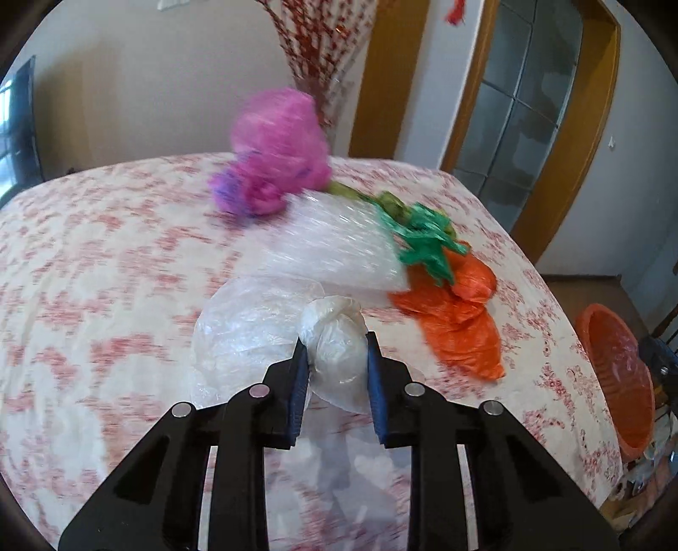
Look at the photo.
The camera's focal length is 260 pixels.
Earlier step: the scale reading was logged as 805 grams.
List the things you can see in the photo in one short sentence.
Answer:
There are white, pink, green and orange plastic bags, a patterned tablecloth, a black gripper, a vase with red-budded branches and an orange basin.
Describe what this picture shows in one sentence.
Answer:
A black two-fingered gripper is at a crumpled white plastic bag, with more colourful plastic bags lying on a table covered by a red and white patterned cloth.
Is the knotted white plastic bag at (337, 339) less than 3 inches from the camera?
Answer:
nope
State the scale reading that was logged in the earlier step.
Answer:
The logged scale reading was 805 grams.
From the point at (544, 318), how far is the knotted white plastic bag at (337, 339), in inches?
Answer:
10.3 inches
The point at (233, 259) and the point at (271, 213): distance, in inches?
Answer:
3.2 inches
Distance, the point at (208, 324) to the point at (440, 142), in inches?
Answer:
38.3 inches
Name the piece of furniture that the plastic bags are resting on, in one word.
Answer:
Table
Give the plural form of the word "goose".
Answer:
Geese
